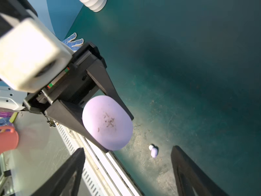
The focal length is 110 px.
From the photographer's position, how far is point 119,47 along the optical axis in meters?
0.403

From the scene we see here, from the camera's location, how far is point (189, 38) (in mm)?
307

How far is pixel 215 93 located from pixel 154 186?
0.844ft

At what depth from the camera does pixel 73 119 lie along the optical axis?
0.371ft

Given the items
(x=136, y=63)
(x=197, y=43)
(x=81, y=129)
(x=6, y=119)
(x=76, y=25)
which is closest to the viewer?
(x=81, y=129)

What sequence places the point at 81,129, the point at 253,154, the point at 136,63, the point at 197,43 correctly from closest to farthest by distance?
the point at 81,129 → the point at 253,154 → the point at 197,43 → the point at 136,63

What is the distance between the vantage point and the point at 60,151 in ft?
1.446

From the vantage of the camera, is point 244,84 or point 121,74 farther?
point 121,74

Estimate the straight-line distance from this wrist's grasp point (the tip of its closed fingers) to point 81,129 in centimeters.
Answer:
4.9

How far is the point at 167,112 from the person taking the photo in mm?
303

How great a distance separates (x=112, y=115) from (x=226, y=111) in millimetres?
272

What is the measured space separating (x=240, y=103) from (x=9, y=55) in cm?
35.4

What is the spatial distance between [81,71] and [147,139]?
257mm

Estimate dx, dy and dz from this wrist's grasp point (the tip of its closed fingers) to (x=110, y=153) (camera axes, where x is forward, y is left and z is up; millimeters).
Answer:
(260, 58, -121)

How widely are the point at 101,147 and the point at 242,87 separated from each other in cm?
31.0

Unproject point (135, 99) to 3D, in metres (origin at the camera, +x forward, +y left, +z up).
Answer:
(0.346, -0.014, -0.003)

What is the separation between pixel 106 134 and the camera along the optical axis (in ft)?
0.345

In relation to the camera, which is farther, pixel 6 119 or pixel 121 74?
pixel 6 119

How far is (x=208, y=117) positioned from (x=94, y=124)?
0.269 metres

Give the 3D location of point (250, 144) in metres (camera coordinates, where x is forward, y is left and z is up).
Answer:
(0.235, -0.234, -0.085)

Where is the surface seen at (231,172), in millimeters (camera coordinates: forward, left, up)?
(241, -200, -138)

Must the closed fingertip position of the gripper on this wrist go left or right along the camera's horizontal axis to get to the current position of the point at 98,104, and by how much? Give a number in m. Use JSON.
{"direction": "left", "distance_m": 0.025}

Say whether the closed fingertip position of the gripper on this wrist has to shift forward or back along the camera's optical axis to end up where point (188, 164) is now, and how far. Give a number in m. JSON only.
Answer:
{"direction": "back", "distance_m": 0.021}

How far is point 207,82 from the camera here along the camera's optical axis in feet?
0.910

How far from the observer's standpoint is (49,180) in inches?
2.46

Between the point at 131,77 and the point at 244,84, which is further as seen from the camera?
the point at 131,77

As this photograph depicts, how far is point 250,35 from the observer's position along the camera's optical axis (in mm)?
255
